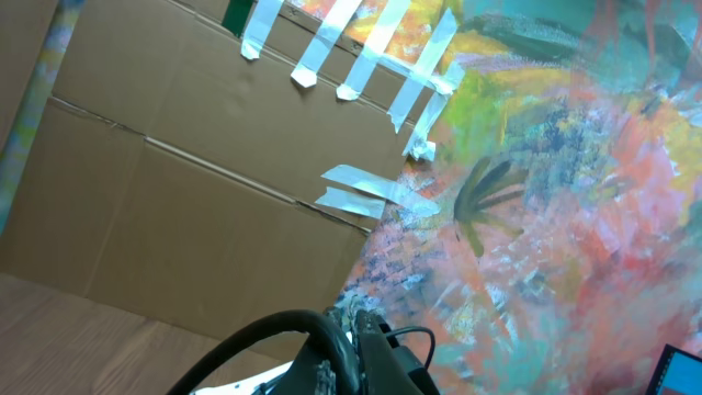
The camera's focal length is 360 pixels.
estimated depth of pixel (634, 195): 41.7 in
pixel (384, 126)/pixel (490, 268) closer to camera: pixel (384, 126)
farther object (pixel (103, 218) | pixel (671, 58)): pixel (671, 58)
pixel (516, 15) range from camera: 35.6 in
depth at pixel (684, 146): 41.1 in
